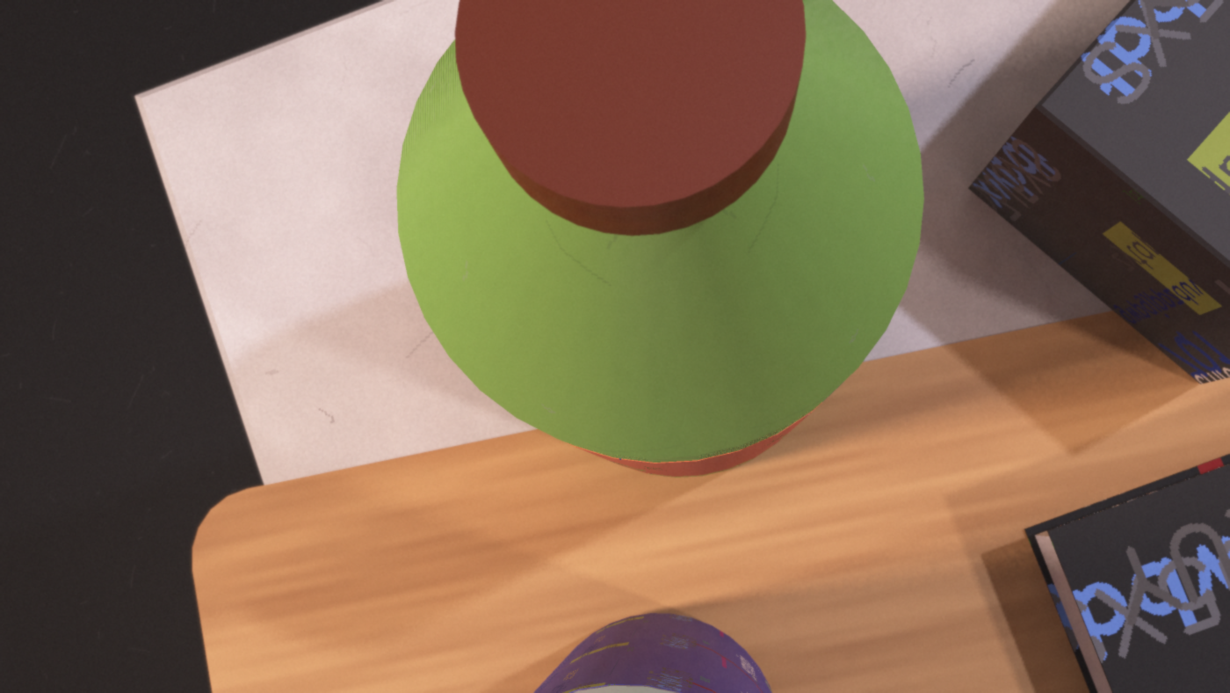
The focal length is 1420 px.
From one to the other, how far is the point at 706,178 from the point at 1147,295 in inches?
8.05

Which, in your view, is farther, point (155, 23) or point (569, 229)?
point (155, 23)

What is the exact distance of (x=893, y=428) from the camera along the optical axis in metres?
0.321

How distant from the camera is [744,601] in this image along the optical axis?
12.57 inches

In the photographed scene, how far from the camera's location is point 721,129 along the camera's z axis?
119 mm

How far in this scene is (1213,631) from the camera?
11.42 inches

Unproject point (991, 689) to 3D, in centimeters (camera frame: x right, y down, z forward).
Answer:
(8.3, 7.6, 31.4)

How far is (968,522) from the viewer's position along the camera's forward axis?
0.318 meters

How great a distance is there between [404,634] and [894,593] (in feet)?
0.365

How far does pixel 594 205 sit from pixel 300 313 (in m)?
0.226

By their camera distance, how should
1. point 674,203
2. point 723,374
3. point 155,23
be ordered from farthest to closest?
point 155,23, point 723,374, point 674,203

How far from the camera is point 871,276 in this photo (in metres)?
0.171

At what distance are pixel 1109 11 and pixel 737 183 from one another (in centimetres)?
23.8

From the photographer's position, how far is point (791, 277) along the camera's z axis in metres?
0.157

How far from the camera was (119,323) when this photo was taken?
1194mm

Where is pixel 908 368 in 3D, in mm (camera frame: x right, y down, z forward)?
(67, 5, 323)

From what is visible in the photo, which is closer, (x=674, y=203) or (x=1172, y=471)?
(x=674, y=203)

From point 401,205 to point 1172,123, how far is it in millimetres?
148

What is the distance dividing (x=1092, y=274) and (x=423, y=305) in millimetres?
182

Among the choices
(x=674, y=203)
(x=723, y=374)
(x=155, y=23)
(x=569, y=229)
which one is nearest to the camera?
(x=674, y=203)

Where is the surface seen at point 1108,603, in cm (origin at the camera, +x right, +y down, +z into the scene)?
(10.1, 5.3, 29.2)

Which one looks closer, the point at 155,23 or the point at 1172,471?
the point at 1172,471

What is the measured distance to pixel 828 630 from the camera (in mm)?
317
